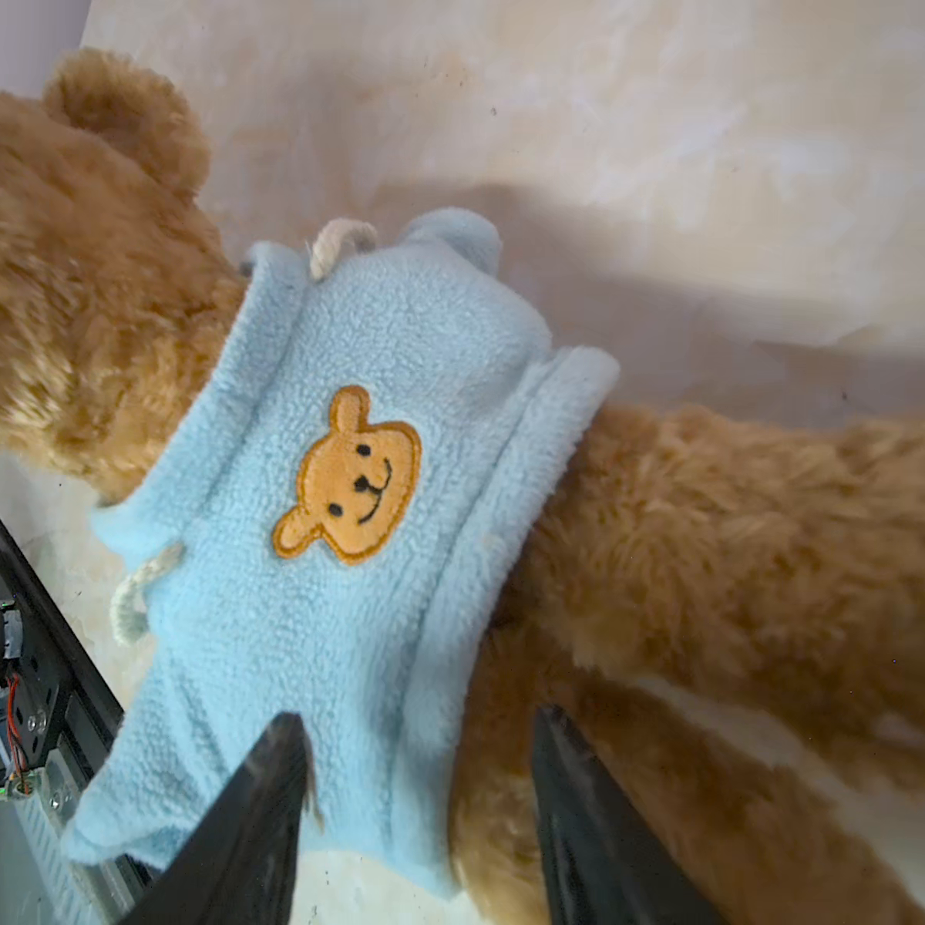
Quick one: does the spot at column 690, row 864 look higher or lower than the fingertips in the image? Lower.
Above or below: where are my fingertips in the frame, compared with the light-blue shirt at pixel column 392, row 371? Below.
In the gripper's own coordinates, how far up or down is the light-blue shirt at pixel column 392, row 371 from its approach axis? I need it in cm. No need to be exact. 5 up
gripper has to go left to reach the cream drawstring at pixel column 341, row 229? Yes.
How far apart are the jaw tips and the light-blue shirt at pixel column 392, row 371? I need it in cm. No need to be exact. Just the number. 7
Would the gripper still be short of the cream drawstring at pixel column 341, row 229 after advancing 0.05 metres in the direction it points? Yes.
